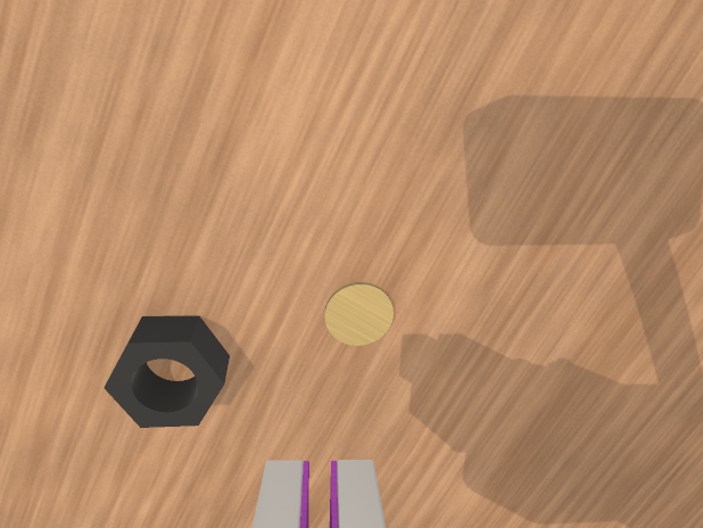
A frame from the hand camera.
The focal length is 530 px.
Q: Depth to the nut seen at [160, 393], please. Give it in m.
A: About 0.179 m.
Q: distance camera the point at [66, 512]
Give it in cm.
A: The point at [66, 512] sits about 20.5 cm away.
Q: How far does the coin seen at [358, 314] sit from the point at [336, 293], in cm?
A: Best guess: 1.1 cm.
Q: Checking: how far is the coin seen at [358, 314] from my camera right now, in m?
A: Somewhere near 0.182 m.
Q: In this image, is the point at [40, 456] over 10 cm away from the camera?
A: Yes.
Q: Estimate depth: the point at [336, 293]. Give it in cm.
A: 17.9 cm or so.
